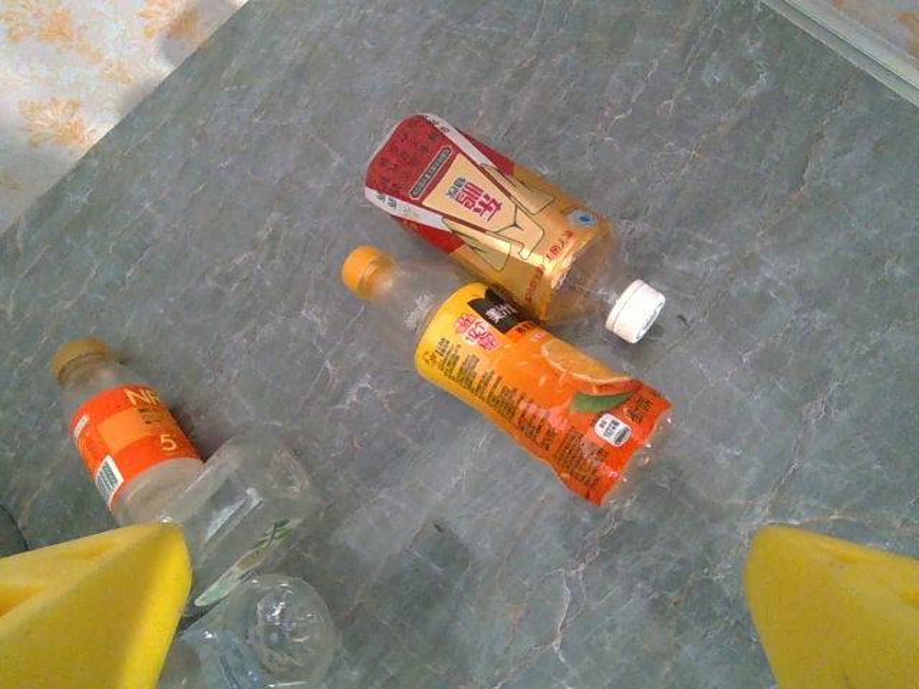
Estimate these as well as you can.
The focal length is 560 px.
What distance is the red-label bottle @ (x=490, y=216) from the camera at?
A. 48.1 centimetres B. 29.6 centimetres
B. 29.6 centimetres
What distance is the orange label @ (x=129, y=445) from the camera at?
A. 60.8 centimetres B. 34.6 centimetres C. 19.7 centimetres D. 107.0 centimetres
B. 34.6 centimetres
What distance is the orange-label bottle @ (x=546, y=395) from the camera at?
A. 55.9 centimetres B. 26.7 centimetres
B. 26.7 centimetres
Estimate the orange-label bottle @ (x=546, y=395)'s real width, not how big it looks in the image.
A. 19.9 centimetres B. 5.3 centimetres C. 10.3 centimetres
B. 5.3 centimetres
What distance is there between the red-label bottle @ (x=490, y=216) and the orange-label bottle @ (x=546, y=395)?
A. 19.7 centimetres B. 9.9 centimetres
B. 9.9 centimetres
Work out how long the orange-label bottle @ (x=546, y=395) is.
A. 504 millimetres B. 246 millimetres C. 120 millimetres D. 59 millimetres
C. 120 millimetres
